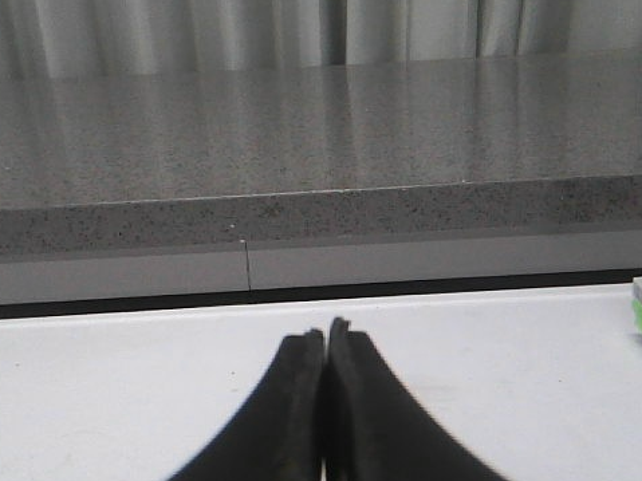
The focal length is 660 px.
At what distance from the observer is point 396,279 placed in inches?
21.71

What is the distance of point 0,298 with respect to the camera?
0.547 meters

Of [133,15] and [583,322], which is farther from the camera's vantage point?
[133,15]

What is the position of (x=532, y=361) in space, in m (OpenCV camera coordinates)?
(0.144, 0.082, 0.451)

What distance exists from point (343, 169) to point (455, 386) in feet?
0.689

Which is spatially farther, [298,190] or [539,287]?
[539,287]

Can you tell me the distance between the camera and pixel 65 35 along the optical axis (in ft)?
3.509

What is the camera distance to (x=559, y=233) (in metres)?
0.529

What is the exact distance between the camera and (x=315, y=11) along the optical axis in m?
1.043

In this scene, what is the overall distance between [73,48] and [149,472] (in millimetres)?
891

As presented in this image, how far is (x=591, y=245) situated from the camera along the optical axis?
0.536 m

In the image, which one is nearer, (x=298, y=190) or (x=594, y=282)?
(x=298, y=190)

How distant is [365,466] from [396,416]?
0.044 ft

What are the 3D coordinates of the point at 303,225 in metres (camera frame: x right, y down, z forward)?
(-0.014, -0.012, 0.519)

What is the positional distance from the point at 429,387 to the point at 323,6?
2.542 ft

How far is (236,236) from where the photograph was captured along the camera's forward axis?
1.715 feet

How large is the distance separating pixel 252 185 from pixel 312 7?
0.607 meters

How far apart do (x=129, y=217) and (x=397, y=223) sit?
0.210 m

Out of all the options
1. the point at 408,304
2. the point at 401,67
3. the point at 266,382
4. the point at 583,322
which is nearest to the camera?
the point at 266,382

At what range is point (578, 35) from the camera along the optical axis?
3.654ft

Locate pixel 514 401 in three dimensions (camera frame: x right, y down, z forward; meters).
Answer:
(0.121, 0.100, 0.415)

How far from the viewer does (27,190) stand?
0.552 metres

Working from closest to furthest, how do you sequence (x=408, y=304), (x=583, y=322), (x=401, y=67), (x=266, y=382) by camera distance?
(x=266, y=382) → (x=583, y=322) → (x=408, y=304) → (x=401, y=67)
